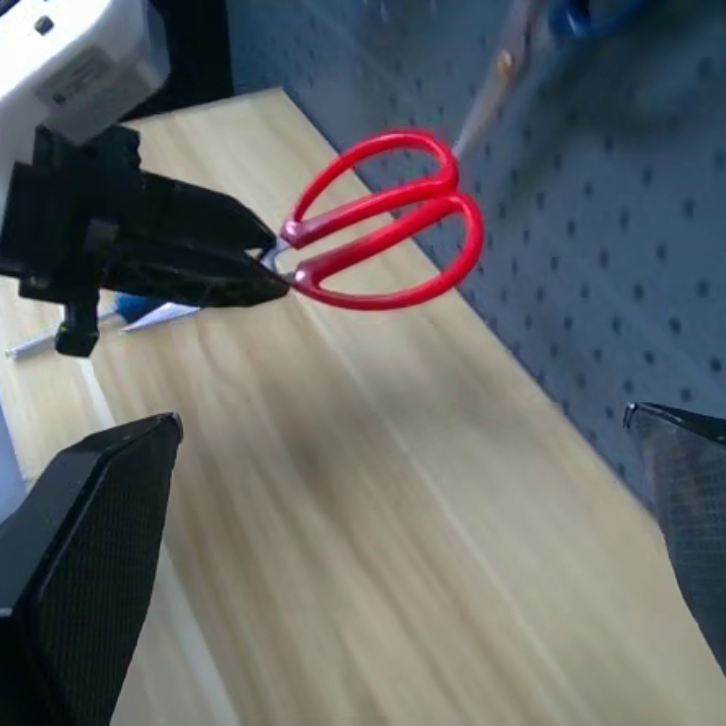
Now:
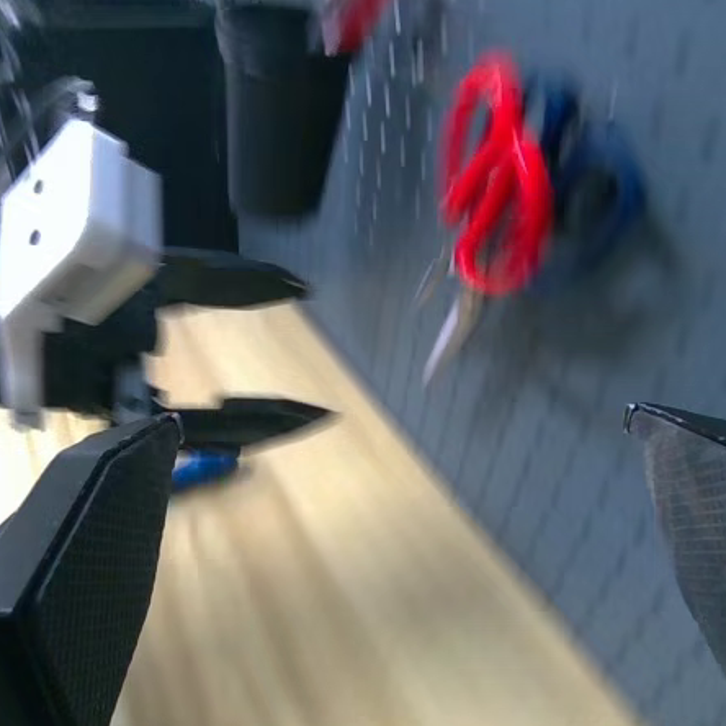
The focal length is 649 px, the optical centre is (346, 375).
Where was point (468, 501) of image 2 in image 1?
[482, 303]
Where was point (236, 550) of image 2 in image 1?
[251, 360]
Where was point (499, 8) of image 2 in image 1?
out of view
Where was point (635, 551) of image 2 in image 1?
[661, 341]
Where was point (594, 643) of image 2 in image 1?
[607, 435]
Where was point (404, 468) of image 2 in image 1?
[415, 273]
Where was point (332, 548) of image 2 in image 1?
[344, 353]
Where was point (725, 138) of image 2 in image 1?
out of view
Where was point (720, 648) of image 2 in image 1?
on the gripper
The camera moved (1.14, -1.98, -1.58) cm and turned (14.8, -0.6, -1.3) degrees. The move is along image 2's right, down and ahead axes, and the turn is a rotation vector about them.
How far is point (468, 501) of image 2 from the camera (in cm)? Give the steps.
Match in image 1: (482, 303)
Lens distortion: small
Without the rotation = (482, 303) rotated by (-14.8, 0.6, 1.3) degrees = (490, 475)
Disparity in y = 475 - 501 = -26 px
Pixels from centre = 475 - 375 = 100 px
Depth = (focal length · move down - pixels from centre · move ahead) / disparity = (649 · (-1.98) - 100 · (-1.58)) / (-26) = (-1285.02 - (-158)) / (-26) = -1127.02 / (-26) = 43.3 cm
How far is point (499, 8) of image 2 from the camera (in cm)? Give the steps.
Match in image 1: out of view, so can't triangulate
Depth by eye ≈ 29.9 cm
